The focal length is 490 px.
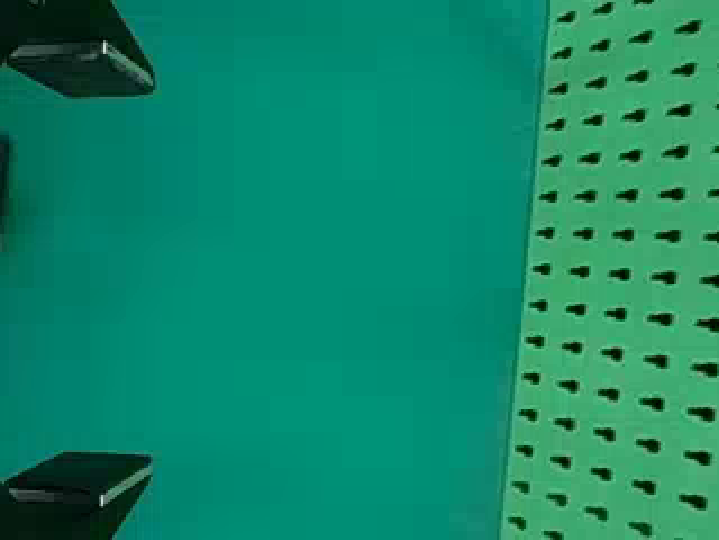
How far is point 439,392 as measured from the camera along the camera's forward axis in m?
0.591

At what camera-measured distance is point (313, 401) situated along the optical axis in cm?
47.8

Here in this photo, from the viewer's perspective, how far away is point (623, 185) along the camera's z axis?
0.588m

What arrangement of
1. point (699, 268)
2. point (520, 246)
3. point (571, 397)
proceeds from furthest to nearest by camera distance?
point (520, 246)
point (571, 397)
point (699, 268)

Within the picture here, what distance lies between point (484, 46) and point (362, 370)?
1.339 ft

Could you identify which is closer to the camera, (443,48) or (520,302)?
(443,48)

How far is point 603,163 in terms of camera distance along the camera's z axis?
1.989 ft

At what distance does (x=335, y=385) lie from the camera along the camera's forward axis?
49.2cm

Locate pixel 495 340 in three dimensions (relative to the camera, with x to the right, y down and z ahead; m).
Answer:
(0.185, 0.096, 0.648)

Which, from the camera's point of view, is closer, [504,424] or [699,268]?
[699,268]

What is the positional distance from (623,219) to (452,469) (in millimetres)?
386

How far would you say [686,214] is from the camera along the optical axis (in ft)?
1.773

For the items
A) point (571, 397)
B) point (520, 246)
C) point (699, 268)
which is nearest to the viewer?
point (699, 268)

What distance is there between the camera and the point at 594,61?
24.48 inches

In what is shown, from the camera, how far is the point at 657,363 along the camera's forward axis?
559 mm

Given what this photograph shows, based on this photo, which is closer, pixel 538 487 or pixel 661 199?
pixel 661 199

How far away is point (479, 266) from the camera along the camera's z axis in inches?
24.03

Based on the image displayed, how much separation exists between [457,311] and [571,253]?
17.9 centimetres

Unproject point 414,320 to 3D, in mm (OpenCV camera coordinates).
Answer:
(63, 57, 546)

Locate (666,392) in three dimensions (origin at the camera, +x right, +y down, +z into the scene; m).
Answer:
(0.358, 0.143, 0.540)

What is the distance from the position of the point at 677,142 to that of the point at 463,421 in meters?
0.431

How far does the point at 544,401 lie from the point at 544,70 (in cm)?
45.9
